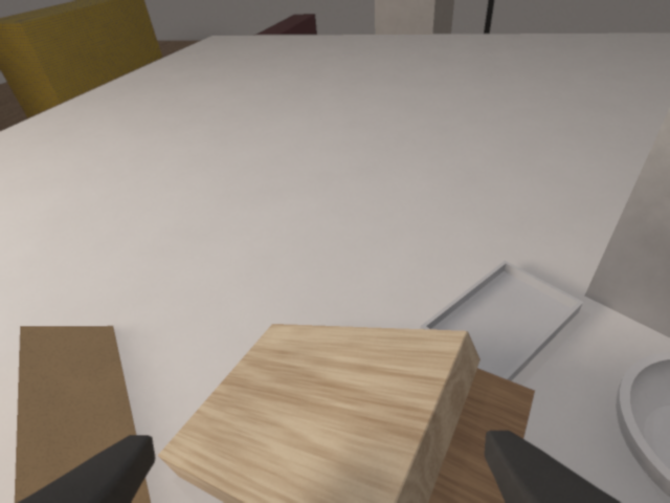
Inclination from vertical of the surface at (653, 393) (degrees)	48
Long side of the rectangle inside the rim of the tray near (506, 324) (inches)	3.6
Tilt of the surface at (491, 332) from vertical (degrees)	90
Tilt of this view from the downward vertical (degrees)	51
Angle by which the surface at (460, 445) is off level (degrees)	0
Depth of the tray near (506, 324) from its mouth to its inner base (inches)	0.3
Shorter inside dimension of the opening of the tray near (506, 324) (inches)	2.2
